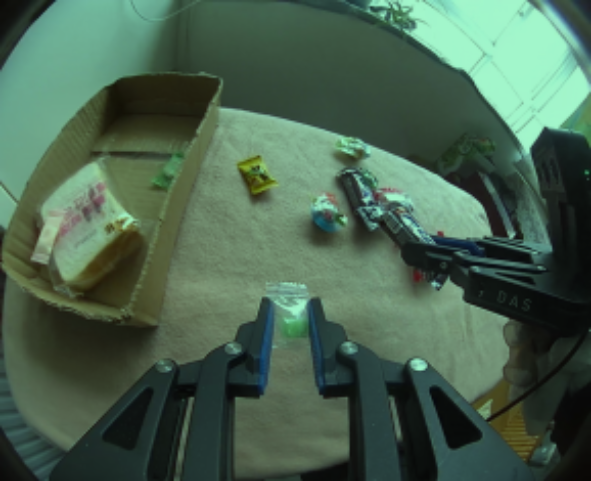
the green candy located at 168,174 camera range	19.4 cm
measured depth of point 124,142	19.6 cm
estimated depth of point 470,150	64.2 cm
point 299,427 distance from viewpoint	14.8 cm
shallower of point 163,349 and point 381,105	point 163,349
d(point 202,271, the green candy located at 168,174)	10.4 cm
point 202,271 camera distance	18.1 cm
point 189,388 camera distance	6.2 cm
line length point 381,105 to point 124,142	75.9 cm
